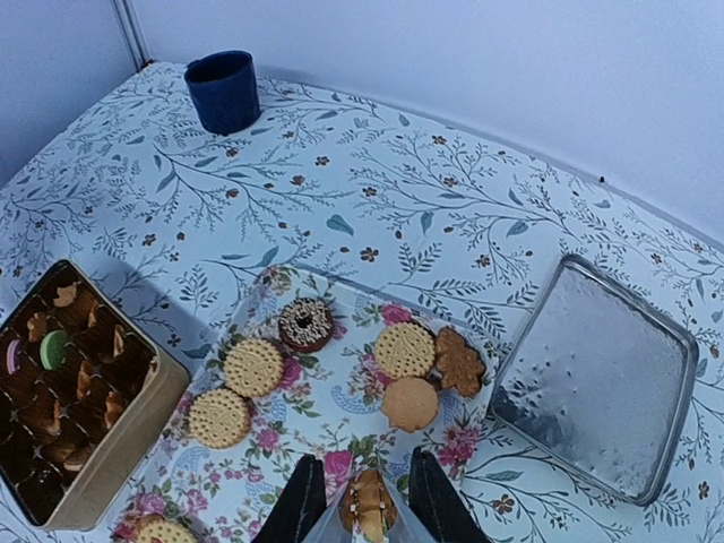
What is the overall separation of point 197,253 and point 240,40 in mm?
400

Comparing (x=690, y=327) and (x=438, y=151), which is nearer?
(x=690, y=327)

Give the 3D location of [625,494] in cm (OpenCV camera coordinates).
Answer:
(21.0, 18.1, 22.3)

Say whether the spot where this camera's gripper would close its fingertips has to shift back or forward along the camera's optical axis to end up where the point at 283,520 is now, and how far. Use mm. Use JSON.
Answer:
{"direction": "back", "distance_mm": 28}

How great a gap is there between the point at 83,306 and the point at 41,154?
1.403ft

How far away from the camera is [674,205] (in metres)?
0.400

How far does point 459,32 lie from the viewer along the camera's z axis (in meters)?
0.389

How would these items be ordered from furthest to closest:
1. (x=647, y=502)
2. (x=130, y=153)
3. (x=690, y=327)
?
(x=130, y=153) → (x=690, y=327) → (x=647, y=502)

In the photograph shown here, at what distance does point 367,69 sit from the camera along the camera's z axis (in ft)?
1.602

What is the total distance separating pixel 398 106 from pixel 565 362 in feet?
1.290

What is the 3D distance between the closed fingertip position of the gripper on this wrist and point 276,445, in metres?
0.192

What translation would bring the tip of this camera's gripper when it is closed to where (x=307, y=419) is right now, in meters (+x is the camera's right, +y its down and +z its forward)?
(-0.043, 0.059, 0.176)

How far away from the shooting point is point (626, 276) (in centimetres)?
34.0

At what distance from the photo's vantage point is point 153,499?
0.748ft

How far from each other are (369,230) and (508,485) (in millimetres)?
258

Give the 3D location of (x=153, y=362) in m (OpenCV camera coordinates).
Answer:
(-0.164, 0.073, 0.264)

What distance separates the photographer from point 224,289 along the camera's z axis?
33.6cm

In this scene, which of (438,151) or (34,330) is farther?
(438,151)

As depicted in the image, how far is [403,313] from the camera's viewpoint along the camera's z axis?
12.08 inches

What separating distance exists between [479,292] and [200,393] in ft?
0.820

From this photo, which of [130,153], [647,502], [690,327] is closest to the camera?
[647,502]

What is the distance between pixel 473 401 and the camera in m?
0.273

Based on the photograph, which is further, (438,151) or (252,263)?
(438,151)

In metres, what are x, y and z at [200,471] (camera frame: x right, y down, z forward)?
(-0.121, 0.151, 0.243)

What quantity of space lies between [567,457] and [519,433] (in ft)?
0.154

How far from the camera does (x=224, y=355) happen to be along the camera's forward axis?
0.965 feet

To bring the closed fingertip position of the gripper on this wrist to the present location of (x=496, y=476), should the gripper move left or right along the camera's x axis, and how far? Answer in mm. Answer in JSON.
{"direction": "right", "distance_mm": 97}
